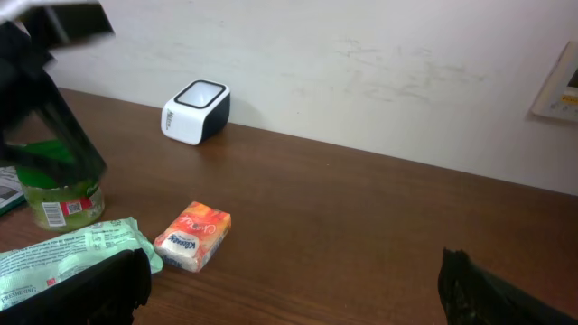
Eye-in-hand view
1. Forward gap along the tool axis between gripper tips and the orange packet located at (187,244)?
16.2 cm
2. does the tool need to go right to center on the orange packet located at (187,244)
No
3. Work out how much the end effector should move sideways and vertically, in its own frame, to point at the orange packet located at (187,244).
10.1 cm to the left, 12.8 cm down
